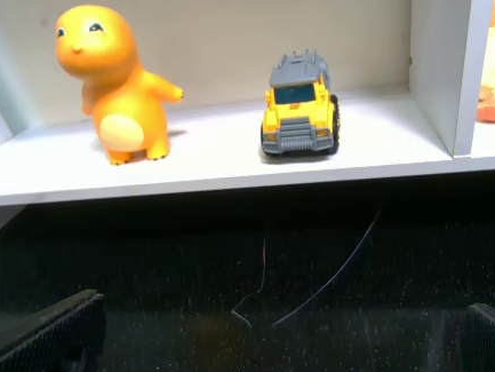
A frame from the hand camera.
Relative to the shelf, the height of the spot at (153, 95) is 0.06 meters.
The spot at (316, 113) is 0.04 meters above the shelf.
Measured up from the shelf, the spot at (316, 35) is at 0.06 meters.
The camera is 0.14 meters above the shelf.
